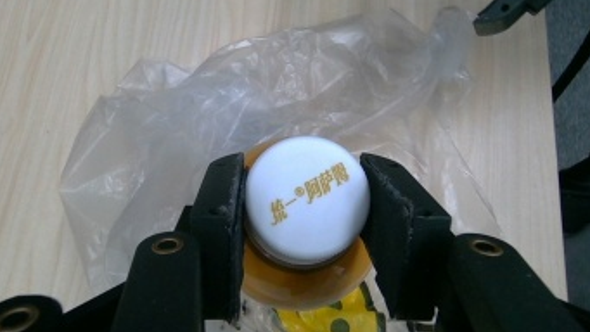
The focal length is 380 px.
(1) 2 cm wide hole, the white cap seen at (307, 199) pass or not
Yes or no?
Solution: No
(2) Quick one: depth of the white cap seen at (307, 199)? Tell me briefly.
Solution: About 9.1 cm from the camera.
